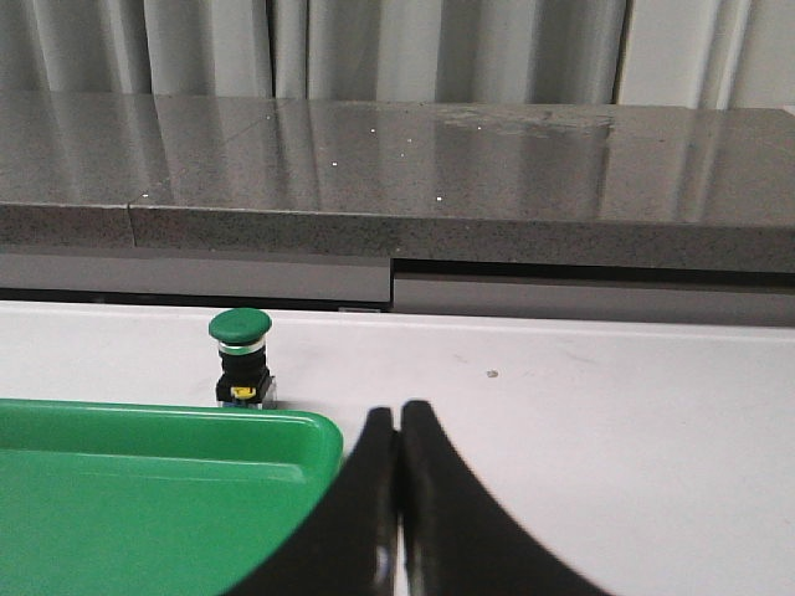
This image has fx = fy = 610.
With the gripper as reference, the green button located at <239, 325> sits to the left.
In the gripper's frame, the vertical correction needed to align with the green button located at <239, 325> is 8.8 cm down.
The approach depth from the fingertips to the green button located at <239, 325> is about 24.9 cm.
